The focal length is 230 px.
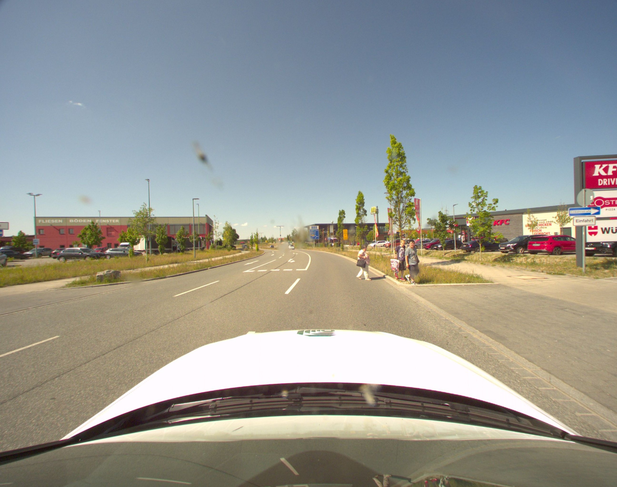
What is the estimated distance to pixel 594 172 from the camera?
9.17m

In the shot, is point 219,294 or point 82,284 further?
point 82,284

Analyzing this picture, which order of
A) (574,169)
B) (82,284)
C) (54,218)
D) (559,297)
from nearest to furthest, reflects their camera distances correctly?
1. (559,297)
2. (574,169)
3. (82,284)
4. (54,218)

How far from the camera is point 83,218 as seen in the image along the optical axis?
70820mm

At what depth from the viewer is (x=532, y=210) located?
4057cm

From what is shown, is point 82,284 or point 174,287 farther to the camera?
point 82,284

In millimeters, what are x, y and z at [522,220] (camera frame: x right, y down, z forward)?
(38478, -3901, 42461)

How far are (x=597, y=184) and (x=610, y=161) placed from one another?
1.02 m

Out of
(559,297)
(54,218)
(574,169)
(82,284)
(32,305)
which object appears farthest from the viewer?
(54,218)

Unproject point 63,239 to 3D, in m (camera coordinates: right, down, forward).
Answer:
(-74.99, -0.75, 69.40)

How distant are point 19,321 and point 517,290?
12.5m

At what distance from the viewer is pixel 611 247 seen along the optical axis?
14.7 metres

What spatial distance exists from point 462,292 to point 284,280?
6.29 metres

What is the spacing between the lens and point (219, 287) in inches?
334

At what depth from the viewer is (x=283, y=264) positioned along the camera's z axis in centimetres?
1764

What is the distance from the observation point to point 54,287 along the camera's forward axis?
32.6 feet

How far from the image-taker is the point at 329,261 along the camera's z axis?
18.6 metres

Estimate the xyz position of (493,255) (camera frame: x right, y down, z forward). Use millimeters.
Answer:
(17158, 1238, 21931)

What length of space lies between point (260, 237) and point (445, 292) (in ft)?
159

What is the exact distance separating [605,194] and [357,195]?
16.2 metres

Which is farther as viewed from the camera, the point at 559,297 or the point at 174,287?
the point at 174,287

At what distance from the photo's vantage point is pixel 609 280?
686cm

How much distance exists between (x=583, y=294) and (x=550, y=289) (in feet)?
2.17
